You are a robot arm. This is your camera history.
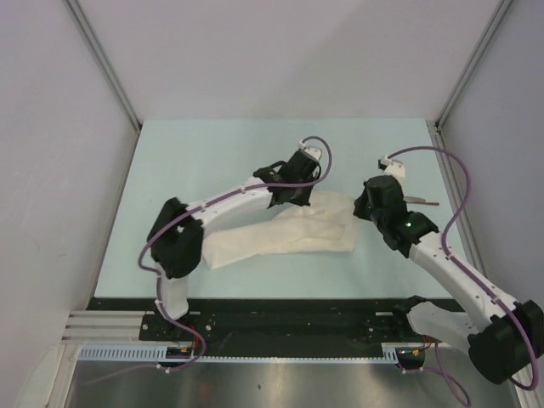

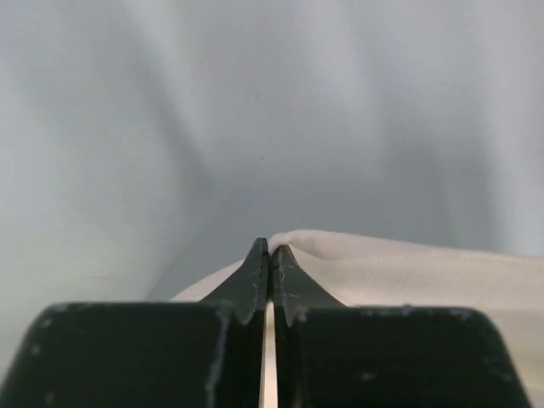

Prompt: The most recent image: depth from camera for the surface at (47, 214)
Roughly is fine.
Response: 20 centimeters.

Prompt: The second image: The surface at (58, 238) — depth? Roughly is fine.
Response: 21 centimeters.

